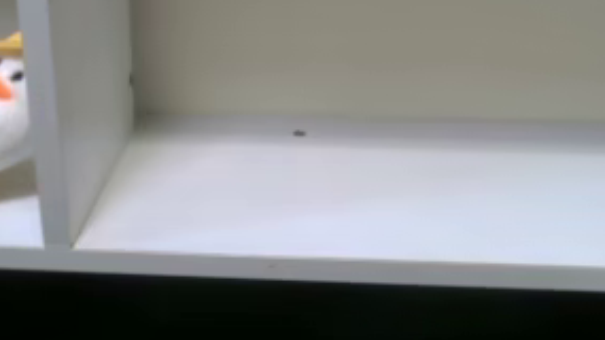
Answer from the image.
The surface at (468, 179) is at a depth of 39.5 centimetres.
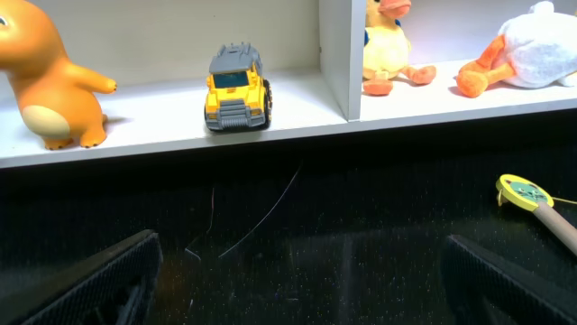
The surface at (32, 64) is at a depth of 24.9 centimetres.
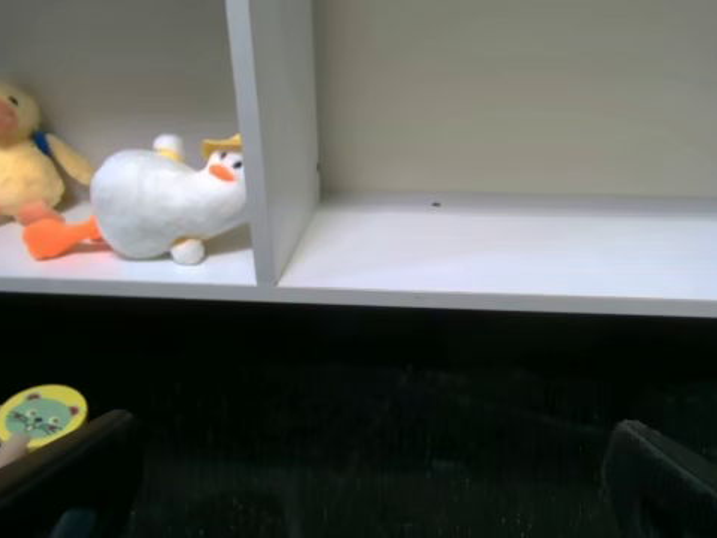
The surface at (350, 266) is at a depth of 33.9 centimetres.
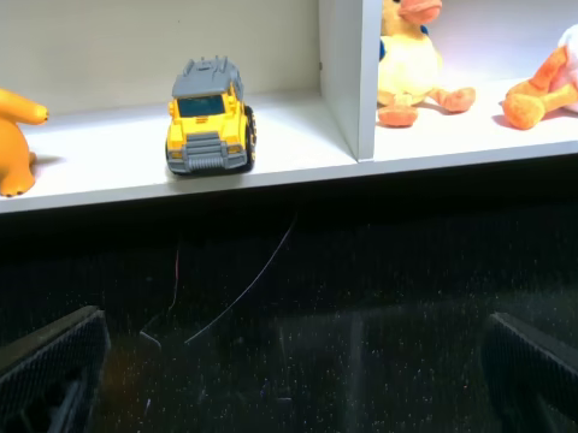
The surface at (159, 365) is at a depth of 26.9 centimetres.
